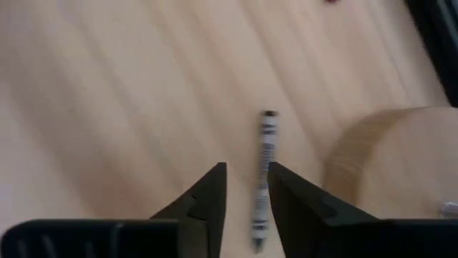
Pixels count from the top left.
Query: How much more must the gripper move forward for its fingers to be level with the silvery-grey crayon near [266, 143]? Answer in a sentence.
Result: Looking down the gripper's axis, the fingertips are behind the silvery-grey crayon near [266, 143] by 4.9 centimetres.
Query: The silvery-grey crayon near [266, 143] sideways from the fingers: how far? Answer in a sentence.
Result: Measured left/right from the fingertips, the silvery-grey crayon near [266, 143] sits 1.6 centimetres right.
